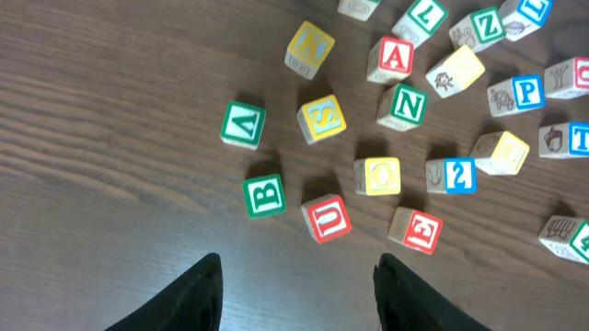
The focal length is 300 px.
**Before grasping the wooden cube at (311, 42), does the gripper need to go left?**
no

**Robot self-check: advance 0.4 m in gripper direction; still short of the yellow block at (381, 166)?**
no

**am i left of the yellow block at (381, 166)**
yes

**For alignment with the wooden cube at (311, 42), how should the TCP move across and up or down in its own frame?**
right by 1.2 cm and up by 5.5 cm

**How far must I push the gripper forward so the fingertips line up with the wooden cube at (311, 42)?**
19.1 cm

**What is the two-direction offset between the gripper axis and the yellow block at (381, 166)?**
right by 7.0 cm and down by 3.7 cm

